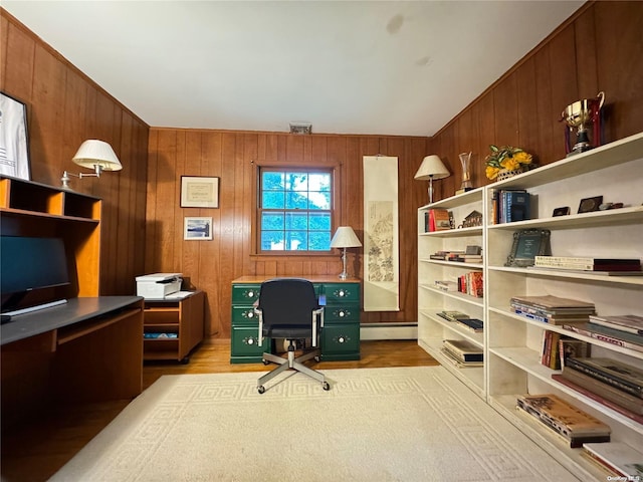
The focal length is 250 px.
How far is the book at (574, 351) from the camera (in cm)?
148.6
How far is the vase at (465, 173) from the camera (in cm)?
241.2
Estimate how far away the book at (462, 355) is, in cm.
226.6
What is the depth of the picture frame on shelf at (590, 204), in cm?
137.0
